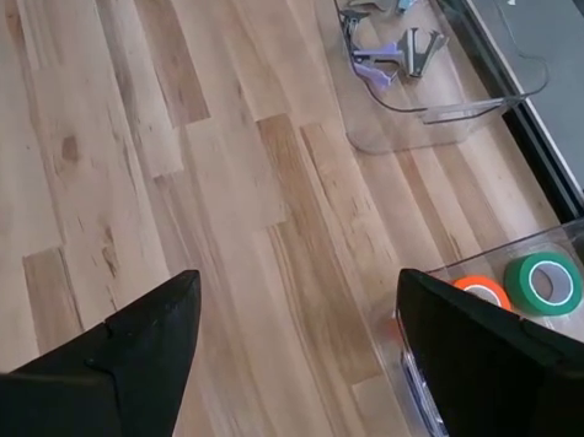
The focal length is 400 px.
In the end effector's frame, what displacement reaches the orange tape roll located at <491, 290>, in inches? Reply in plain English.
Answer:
7.8in right, 5.5in down and 9.0in forward from the fingertips.
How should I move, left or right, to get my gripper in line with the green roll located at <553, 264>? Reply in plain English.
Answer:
Confirmed: right.
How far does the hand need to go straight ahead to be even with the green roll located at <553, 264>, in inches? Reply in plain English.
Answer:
Estimated 9.7in.
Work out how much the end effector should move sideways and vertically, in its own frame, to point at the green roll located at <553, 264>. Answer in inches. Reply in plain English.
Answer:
To line the gripper up with the green roll located at <553, 264> in its own frame, it should move 10.5in right and 4.8in down.
